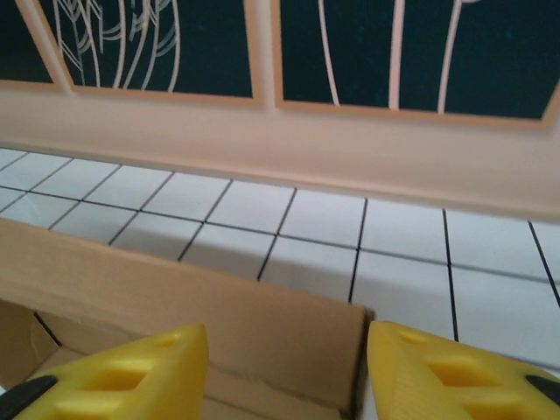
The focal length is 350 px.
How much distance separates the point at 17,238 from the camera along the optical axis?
0.669ft

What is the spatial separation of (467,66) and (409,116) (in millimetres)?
80

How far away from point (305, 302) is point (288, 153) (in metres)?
0.39

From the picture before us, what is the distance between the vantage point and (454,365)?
0.07m

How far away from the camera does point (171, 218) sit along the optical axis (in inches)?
18.18

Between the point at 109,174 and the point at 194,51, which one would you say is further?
the point at 109,174

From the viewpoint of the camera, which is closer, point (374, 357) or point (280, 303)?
point (374, 357)

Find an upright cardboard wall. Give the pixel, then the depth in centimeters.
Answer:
(175, 306), 15.9 centimeters

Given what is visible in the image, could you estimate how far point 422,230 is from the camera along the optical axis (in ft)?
1.39

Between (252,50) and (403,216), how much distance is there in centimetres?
28.6

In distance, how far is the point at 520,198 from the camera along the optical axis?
450 millimetres

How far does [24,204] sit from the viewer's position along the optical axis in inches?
19.74

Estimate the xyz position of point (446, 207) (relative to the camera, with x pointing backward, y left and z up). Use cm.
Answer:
(-45.1, -21.9, 0.8)

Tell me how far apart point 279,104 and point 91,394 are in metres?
0.45

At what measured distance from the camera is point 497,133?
0.41 metres

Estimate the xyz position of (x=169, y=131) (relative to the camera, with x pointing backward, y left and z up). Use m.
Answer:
(-0.551, 0.177, 0.131)

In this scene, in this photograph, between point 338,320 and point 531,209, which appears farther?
point 531,209

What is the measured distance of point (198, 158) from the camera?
1.862 feet
